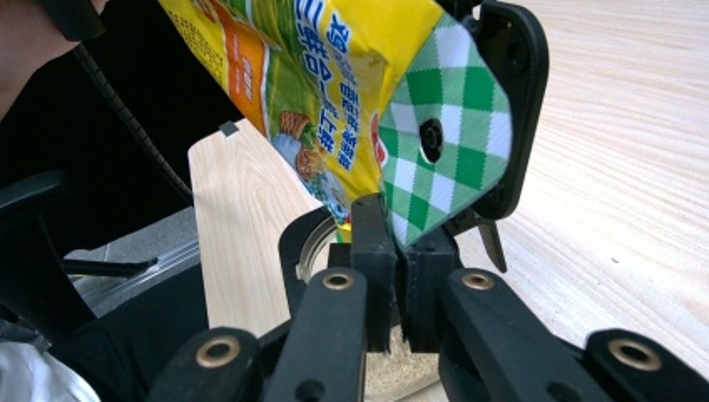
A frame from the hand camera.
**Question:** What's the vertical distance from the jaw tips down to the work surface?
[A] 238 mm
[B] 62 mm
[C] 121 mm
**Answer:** [C] 121 mm

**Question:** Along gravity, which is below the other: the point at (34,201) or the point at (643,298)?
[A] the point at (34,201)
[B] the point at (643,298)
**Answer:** [B] the point at (643,298)

